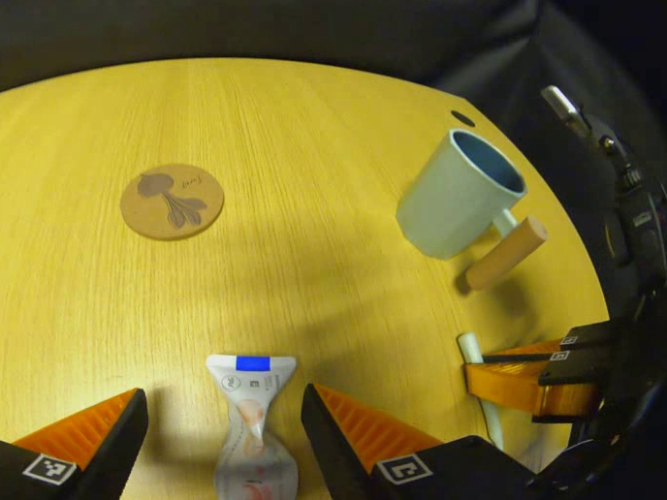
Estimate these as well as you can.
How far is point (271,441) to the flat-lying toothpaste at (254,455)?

1.4 cm

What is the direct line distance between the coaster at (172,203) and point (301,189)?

11.6 cm

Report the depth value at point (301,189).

27.8 cm

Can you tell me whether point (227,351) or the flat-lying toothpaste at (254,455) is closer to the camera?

The flat-lying toothpaste at (254,455)

